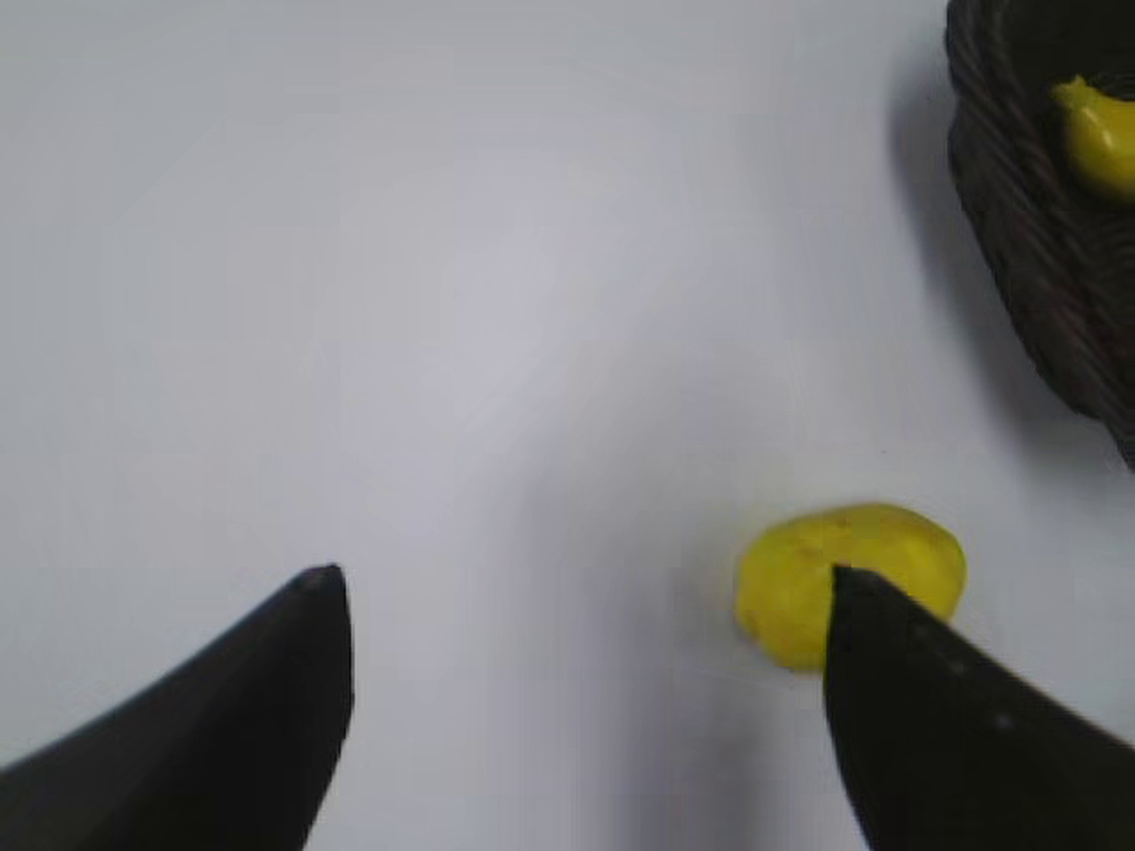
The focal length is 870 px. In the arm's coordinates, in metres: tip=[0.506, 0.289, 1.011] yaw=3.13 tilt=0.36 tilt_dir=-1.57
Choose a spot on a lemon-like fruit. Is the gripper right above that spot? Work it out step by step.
Lemon-like fruit: at (782, 607)
Spot straight below the gripper: (583, 481)
Offset right in the picture ≈ 0.069 m
Offset up in the picture ≈ -0.037 m
Picture right, in the arm's axes = (cos(yaw), sin(yaw)) = (cos(3.13), sin(3.13)) = (-1.000, 0.012)
Picture up, in the arm's axes = (-sin(yaw), cos(yaw)) = (-0.012, -1.000)
Move = offset right × picture right + offset up × picture up = 0.069 × (-1.000, 0.012) + (-0.037) × (-0.012, -1.000) = (-0.069, 0.038) m
New position = tip + move = (0.506, 0.289) + (-0.069, 0.038) = (0.437, 0.327) m
Distance to move = √((-0.069)² + 0.038²) = 0.079 m
Lined up (within 0.02 m)? 0.079 ≥ 0.02, so no
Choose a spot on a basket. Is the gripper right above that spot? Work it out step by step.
Basket: at (1057, 247)
Spot straight below the gripper: (583, 481)
Offset right in the picture ≈ 0.141 m
Offset up in the picture ≈ 0.081 m
Picture right, in the arm's axes = (cos(yaw), sin(yaw)) = (cos(3.13), sin(3.13)) = (-1.000, 0.012)
Picture up, in the arm's axes = (-sin(yaw), cos(yaw)) = (-0.012, -1.000)
Move = offset right × picture right + offset up × picture up = 0.141 × (-1.000, 0.012) + 0.081 × (-0.012, -1.000) = (-0.142, -0.079) m
New position = tip + move = (0.506, 0.289) + (-0.142, -0.079) = (0.364, 0.210) m
Distance to move = √((-0.142)² + (-0.079)²) = 0.162 m
Lined up (within 0.02 m)? 0.162 ≥ 0.02, so no
